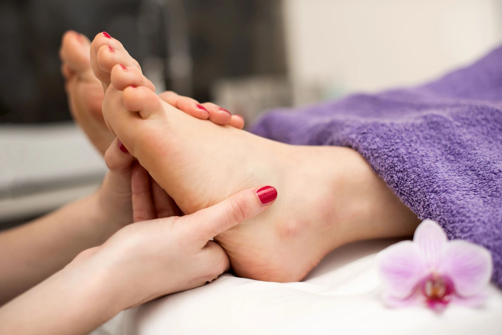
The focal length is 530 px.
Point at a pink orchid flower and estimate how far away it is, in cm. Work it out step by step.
Location: (433, 269)
Endpoints: (378, 269), (491, 271)
Size in pixels = √((491 - 378)² + (271 - 269)²) = 113 px
Physical size ≈ 8.3 cm
Depth = focal length · physical size / size in pixels = 530 · 8.3 / 113 = 38.9 cm
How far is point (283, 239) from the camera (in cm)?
51.5
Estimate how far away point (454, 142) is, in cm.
53.9
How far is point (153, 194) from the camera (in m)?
0.54
